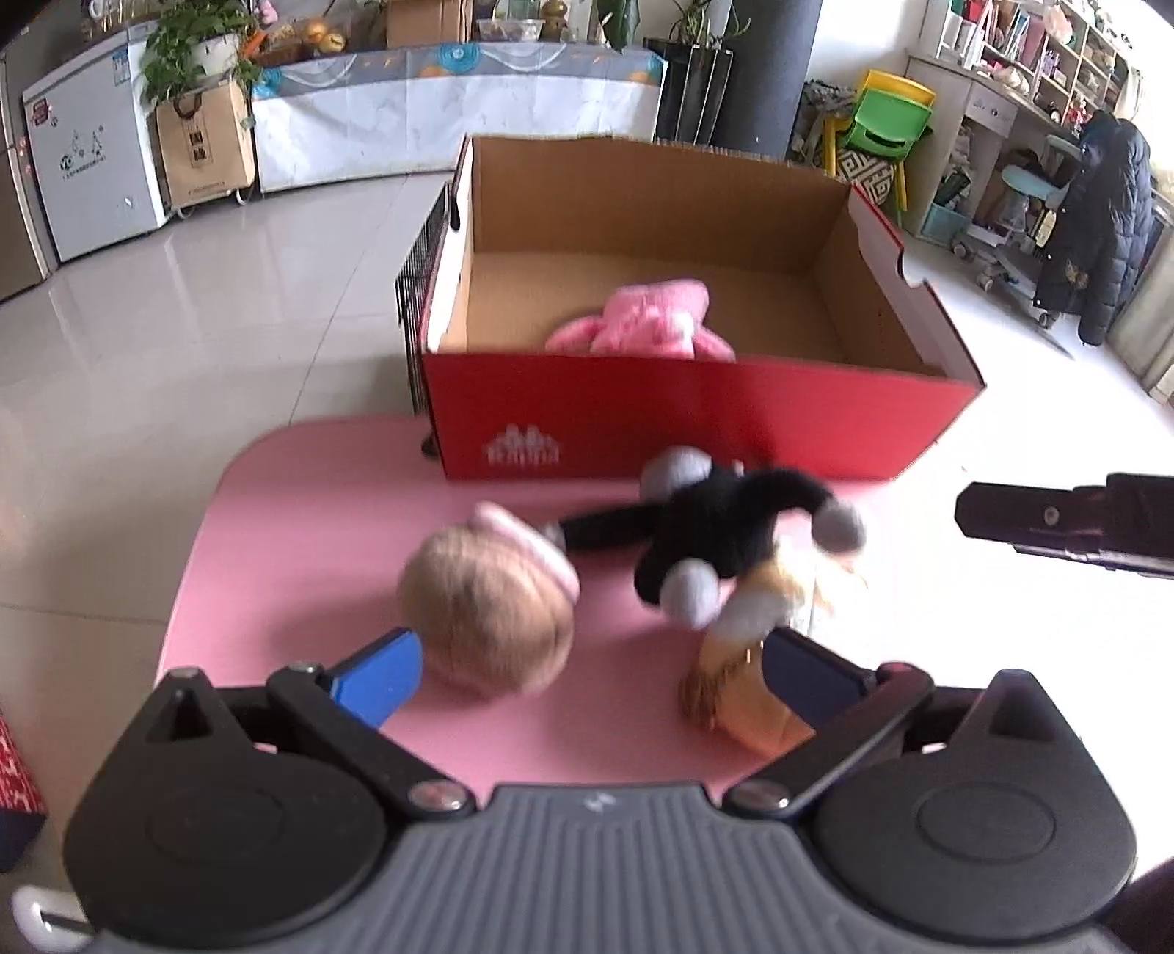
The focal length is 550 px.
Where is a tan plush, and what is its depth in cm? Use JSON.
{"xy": [485, 610], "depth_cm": 20.8}
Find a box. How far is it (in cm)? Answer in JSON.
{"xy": [705, 430], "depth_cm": 29.1}
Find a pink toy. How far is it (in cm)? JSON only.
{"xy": [646, 323], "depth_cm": 33.2}
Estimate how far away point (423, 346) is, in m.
0.223
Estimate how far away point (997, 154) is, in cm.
125.1
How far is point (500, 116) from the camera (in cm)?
122.7
